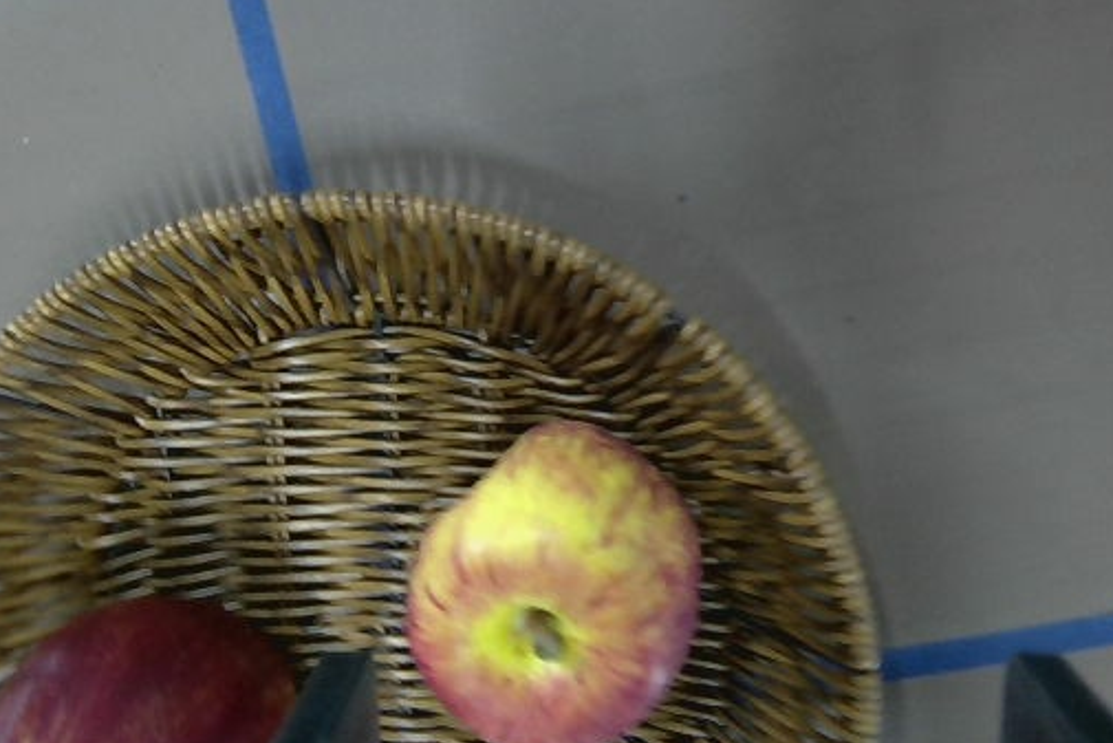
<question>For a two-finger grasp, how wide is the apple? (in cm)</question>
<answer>7.0 cm</answer>
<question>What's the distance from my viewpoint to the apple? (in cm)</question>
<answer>21.5 cm</answer>
